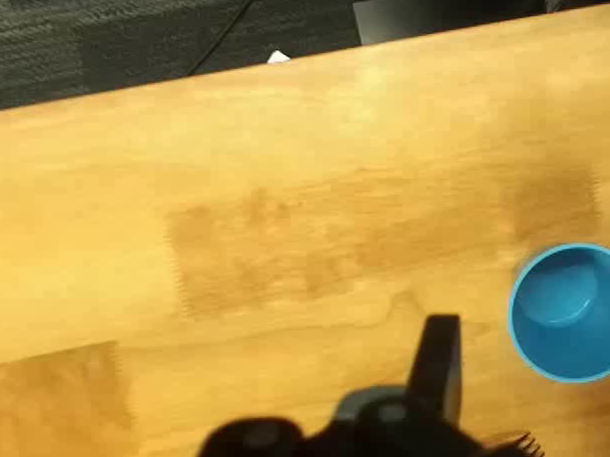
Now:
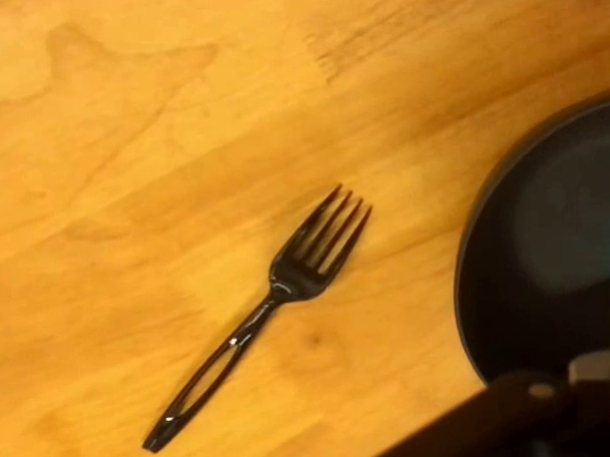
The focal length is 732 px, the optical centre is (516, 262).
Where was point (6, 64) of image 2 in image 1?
[362, 304]
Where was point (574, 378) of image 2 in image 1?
on the gripper
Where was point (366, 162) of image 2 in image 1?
[551, 422]
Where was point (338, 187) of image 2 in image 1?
[527, 433]
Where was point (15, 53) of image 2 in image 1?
[370, 299]
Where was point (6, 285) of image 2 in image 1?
hidden
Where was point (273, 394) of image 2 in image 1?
out of view
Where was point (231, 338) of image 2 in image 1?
out of view
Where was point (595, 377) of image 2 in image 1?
on the gripper
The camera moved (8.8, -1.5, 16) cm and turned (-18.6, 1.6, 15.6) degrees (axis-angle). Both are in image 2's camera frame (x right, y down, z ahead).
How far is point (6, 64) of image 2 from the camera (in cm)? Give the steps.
Same point in image 1: (362, 304)
Lens distortion: small
Corrected for the turn = (362, 304) rotated by (18.6, -1.6, -15.6) degrees = (321, 109)
Shift in x = 321 - 6 = 315 px
Pixels from centre = 321 - 516 = -195 px
Depth = (focal length × move right - pixels from centre × move ahead) / shift = (732 × 8.8 - (-195) × 16) / 315 = (6441.6 - (-3120)) / 315 = 9561.6 / 315 = 30.4 cm
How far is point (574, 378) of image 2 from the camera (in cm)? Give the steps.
Same point in image 1: it moves with the camera, so can't triangulate
Depth by eye ≈ 13.5 cm
